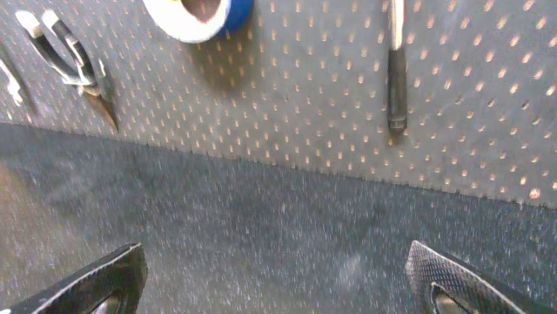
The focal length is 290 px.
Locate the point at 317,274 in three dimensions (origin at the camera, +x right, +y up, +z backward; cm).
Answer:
(3.6, -10.1, -25.1)

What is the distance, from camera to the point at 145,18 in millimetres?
329

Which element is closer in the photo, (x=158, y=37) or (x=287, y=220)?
(x=287, y=220)

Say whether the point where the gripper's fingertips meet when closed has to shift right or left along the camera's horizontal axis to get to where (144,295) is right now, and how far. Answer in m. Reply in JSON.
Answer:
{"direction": "left", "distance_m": 0.115}

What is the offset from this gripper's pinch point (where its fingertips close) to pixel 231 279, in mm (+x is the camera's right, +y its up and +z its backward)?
(-41, -75, -152)

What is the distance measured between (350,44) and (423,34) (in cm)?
6.3

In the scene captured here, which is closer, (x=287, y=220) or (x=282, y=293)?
(x=282, y=293)

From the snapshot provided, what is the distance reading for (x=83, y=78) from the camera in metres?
0.37

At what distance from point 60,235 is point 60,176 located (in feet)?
0.39

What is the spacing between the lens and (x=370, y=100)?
29.4cm

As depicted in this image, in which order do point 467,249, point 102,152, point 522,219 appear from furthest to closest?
point 102,152
point 522,219
point 467,249

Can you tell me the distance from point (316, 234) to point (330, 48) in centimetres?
18.4

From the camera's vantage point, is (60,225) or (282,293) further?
(60,225)

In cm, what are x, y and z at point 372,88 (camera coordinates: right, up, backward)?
(9.6, 7.2, -28.6)

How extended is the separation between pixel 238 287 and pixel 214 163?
7.23 inches

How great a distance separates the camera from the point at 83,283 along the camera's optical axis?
6.9 cm

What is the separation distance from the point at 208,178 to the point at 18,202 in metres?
0.23

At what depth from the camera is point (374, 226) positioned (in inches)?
11.32

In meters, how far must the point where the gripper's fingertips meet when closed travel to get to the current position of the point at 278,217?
0.21

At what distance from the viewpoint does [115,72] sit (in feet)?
1.26

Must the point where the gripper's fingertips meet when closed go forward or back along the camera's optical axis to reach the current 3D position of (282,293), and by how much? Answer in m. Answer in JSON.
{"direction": "forward", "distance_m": 0.140}

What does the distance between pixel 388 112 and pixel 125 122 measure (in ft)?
1.21

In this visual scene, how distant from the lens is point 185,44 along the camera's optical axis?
0.33 metres

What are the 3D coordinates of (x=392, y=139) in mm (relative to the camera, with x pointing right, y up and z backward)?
(124, 22, -307)

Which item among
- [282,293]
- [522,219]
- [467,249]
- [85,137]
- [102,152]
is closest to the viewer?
[282,293]

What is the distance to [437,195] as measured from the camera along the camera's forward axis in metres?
0.32

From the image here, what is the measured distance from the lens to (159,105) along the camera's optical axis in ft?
1.28
